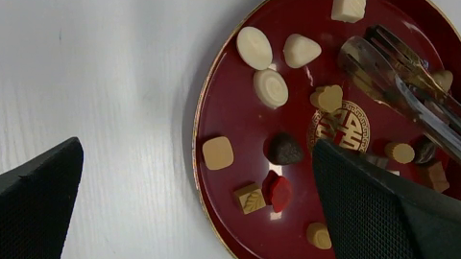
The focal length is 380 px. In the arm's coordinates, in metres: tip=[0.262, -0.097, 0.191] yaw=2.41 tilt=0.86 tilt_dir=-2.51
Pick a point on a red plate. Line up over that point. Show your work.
Red plate: pixel (269, 244)
Going straight down, the gripper lands at: (149, 116)
Offset right in the image ≈ 0.112 m
Offset up in the image ≈ -0.123 m
Image right, in the arm's axes = (cos(yaw), sin(yaw)) = (cos(2.41), sin(2.41)) = (-0.744, 0.668)
Image up, in the arm's axes = (-sin(yaw), cos(yaw)) = (-0.668, -0.744)
Move = offset right × image right + offset up × image up = 0.112 × (-0.744, 0.668) + (-0.123) × (-0.668, -0.744) = (-0.001, 0.166) m
New position = tip + move = (0.262, -0.097) + (-0.001, 0.166) = (0.261, 0.069) m
Distance to move = √((-0.001)² + 0.166²) = 0.166 m
Lined up to begin with (within 0.02 m)? 0.166 ≥ 0.02, so no
